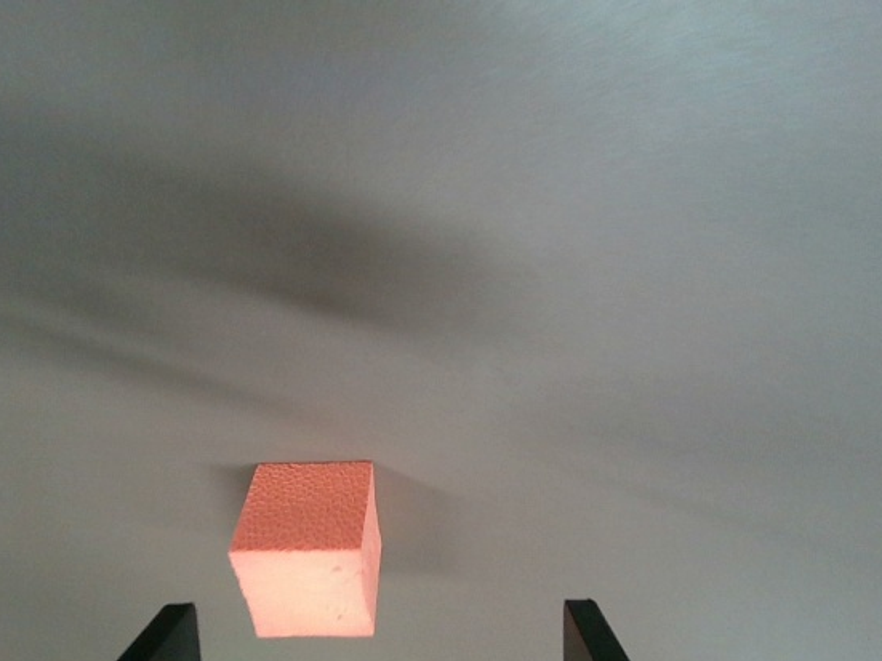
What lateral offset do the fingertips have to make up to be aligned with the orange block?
left by 4.0cm

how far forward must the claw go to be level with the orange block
about 10.0cm

